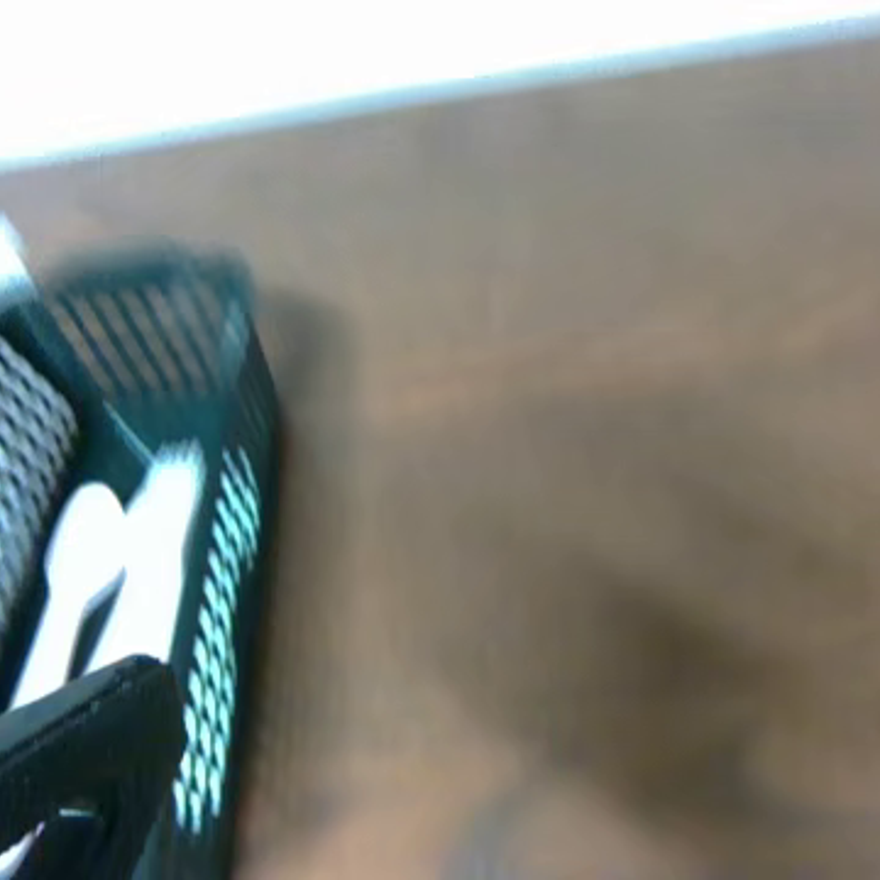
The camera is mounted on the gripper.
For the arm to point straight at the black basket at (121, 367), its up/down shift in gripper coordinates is 6.5 centimetres down.
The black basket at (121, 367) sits 38.5 centimetres from the gripper's fingertips.
